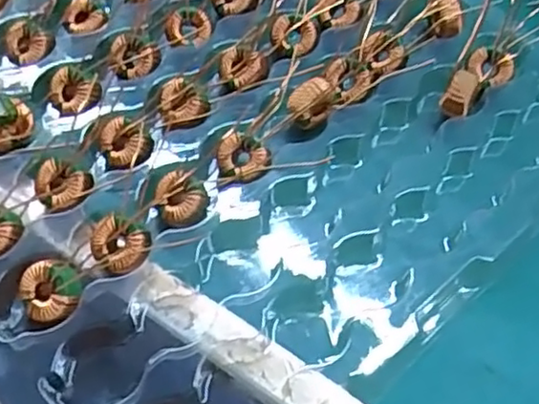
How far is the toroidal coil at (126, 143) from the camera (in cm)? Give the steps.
Endpoints: (98, 142), (153, 142)
Physical span ~ 2.3 cm
Apparent span = 153 - 98 = 55 px
Focal length ~ 680 px
Distance from the camera = focal length * physical span / apparent span = 680 * 2.3 / 55 = 28.4 cm
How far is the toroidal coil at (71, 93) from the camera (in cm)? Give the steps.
Endpoints: (47, 90), (101, 90)
Physical span ~ 2.4 cm
Apparent span = 101 - 47 = 54 px
Distance from the camera = focal length * physical span / apparent span = 680 * 2.4 / 54 = 30.2 cm
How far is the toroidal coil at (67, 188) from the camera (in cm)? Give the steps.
Endpoints: (34, 184), (93, 184)
Physical span ~ 2.4 cm
Apparent span = 93 - 34 = 59 px
Distance from the camera = focal length * physical span / apparent span = 680 * 2.4 / 59 = 27.7 cm
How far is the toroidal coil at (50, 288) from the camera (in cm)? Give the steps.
Endpoints: (48, 258), (48, 326)
Physical span ~ 2.5 cm
Apparent span = 326 - 258 = 68 px
Distance from the camera = focal length * physical span / apparent span = 680 * 2.5 / 68 = 25.0 cm
